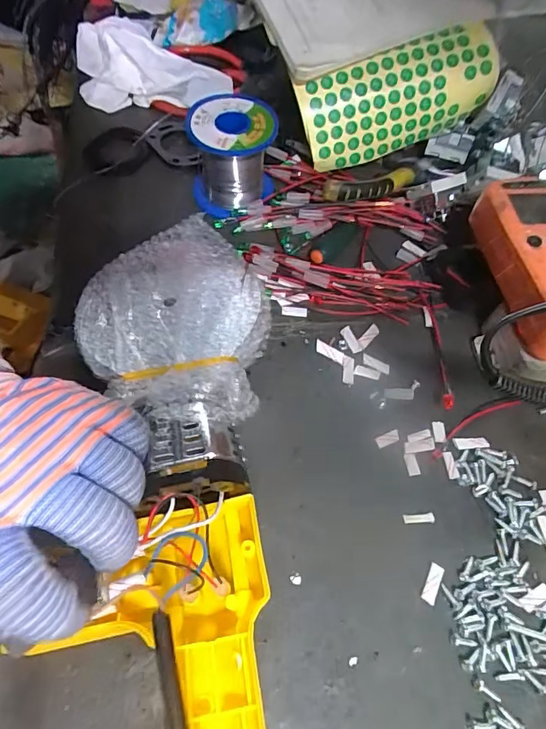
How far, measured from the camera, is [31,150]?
1.62m

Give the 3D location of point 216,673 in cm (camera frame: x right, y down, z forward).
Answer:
(-2.4, 13.4, 19.8)

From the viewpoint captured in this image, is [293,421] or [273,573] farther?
[293,421]

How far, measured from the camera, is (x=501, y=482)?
27.5cm

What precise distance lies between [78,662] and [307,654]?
0.11 metres

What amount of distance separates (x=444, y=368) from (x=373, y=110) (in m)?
0.22

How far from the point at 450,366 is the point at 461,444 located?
56 millimetres

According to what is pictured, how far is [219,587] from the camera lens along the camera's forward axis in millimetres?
208

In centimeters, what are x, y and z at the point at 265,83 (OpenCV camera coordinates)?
(-0.8, -29.3, 47.6)

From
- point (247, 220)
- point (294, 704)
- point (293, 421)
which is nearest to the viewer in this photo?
point (294, 704)

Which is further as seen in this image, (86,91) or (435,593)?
(86,91)

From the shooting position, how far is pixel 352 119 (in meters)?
0.37

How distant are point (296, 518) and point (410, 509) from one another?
6.6cm

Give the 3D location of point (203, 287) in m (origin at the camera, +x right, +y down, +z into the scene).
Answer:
(-0.046, -0.051, 0.303)

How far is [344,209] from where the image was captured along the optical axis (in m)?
0.36

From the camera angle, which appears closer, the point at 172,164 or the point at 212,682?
the point at 212,682

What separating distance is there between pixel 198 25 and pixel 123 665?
581 millimetres

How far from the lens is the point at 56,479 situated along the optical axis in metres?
0.18

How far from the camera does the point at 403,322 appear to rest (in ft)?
1.08

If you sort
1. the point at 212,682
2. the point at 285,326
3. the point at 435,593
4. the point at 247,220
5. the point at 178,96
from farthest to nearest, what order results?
the point at 178,96, the point at 247,220, the point at 285,326, the point at 435,593, the point at 212,682

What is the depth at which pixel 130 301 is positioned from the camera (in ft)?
0.99

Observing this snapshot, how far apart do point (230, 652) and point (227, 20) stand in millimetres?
548

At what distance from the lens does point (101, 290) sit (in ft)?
1.01
